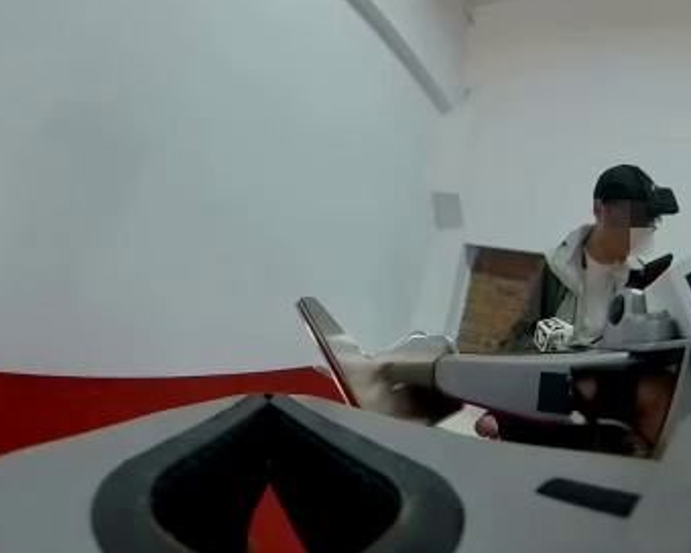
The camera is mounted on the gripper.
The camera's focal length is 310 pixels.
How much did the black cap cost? I can't tell the cap's price from a photo.
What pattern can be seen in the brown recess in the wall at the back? Rows of brickwork
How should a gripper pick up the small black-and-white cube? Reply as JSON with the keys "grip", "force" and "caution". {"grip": "close on two opposite flat sides", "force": "gentle", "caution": "avoid scraping the printed faces"}
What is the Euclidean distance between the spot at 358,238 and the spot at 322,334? The distance is about 994 millimetres.
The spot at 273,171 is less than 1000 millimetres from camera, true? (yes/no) yes
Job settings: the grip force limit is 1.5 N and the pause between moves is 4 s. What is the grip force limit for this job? The grip force limit is 1.5 N.
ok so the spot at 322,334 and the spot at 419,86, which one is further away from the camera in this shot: Farther: the spot at 419,86
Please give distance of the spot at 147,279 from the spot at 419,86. I'd say 1540 millimetres.
